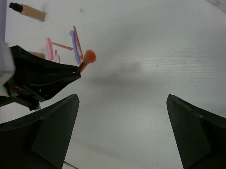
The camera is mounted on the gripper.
Input: how much left or right till im lined up with the brush @ (x=89, y=56)
[A] right by 5.9 cm
[B] left by 5.9 cm
Output: [B]
Input: Depth reading at the brush @ (x=89, y=56)?
[A] 18.1 cm
[B] 27.4 cm
[C] 41.5 cm
Output: [B]
